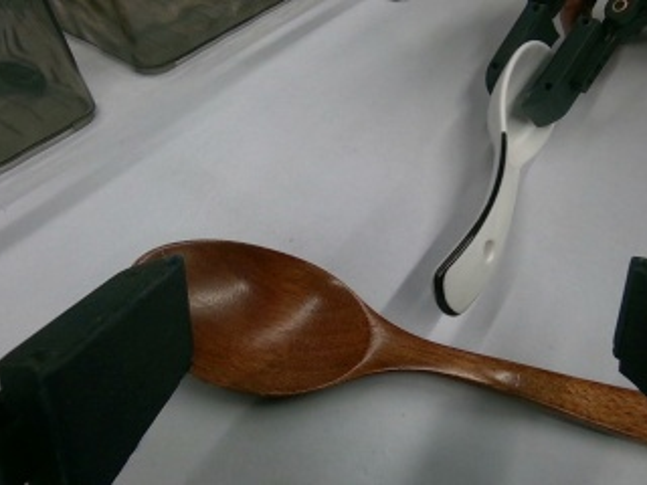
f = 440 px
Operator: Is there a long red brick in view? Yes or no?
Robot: No.
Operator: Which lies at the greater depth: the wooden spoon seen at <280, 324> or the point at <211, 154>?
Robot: Looks like the point at <211, 154>.
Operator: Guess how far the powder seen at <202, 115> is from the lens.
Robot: The camera can't see the powder from here.
